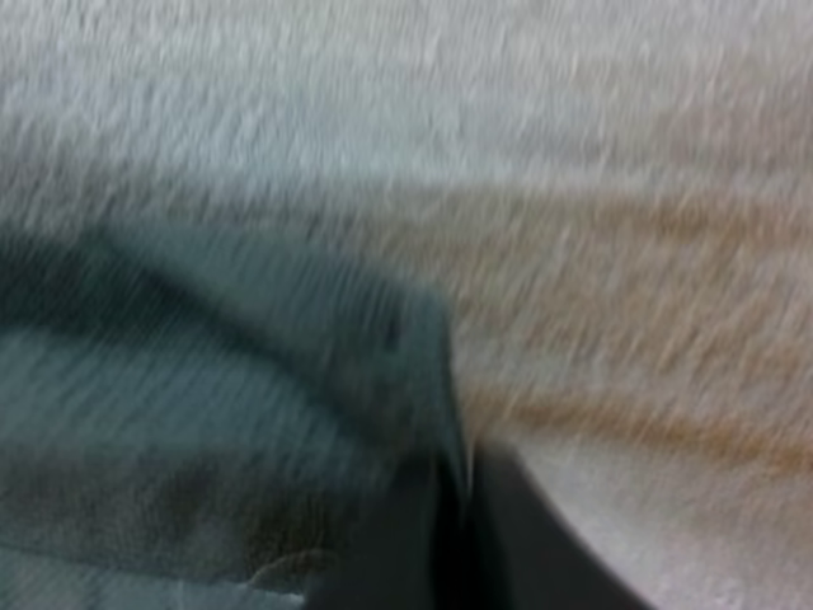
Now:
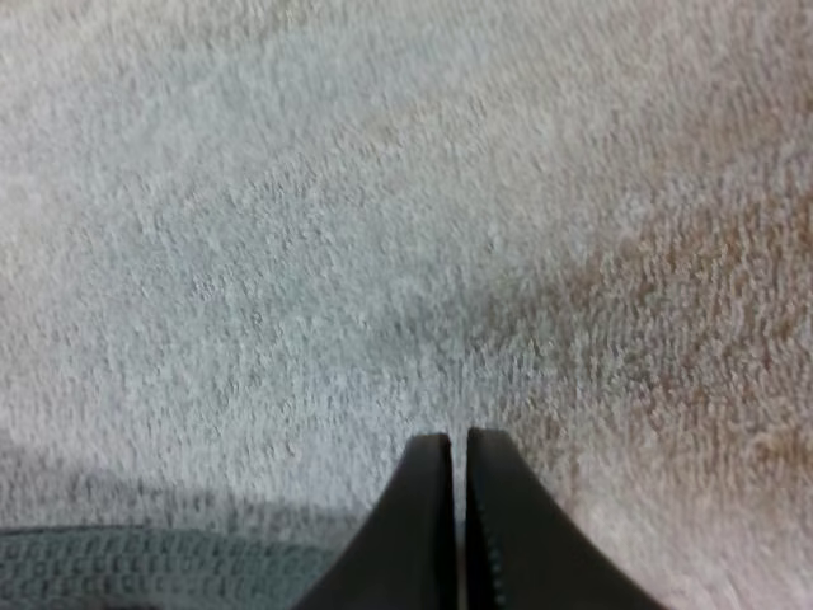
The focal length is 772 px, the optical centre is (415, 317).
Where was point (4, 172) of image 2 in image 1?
out of view
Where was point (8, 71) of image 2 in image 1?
out of view
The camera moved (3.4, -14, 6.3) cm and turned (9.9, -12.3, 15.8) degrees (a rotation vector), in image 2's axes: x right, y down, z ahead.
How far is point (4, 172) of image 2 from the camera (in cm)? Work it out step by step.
Same point in image 1: out of view, so can't triangulate
Depth by eye ≈ 27.5 cm
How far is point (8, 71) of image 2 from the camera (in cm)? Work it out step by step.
Same point in image 1: out of view, so can't triangulate
Depth by eye ≈ 27.9 cm
